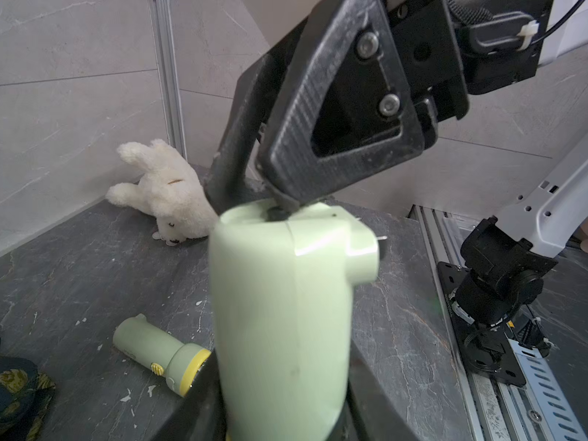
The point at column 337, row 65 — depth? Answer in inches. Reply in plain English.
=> The point at column 337, row 65 is at a depth of 2.9 inches.
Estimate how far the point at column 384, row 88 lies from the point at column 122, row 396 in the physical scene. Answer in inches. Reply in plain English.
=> The estimated distance from the point at column 384, row 88 to the point at column 122, row 396 is 14.3 inches.
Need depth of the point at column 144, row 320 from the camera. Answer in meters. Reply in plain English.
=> The distance from the camera to the point at column 144, row 320 is 0.314 meters.
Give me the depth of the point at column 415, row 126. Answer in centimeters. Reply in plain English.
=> The distance from the camera to the point at column 415, row 126 is 9.2 centimeters.
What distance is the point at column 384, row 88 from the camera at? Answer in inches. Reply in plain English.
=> In camera coordinates, the point at column 384, row 88 has a depth of 3.4 inches.
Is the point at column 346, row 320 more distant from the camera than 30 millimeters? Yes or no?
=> yes
